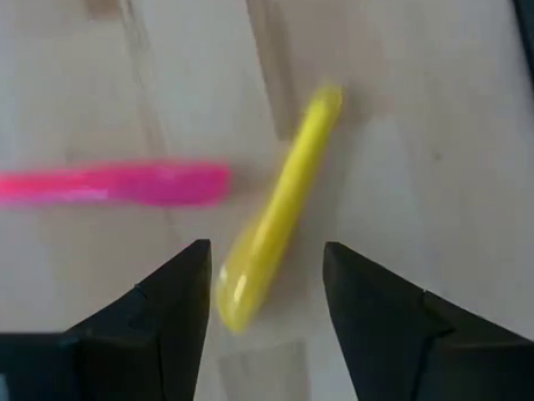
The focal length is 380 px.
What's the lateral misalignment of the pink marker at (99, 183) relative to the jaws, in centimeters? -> Left 5.7 centimeters
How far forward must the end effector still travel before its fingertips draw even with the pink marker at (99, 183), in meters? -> 0.022 meters
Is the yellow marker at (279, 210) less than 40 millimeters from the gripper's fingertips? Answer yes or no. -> Yes
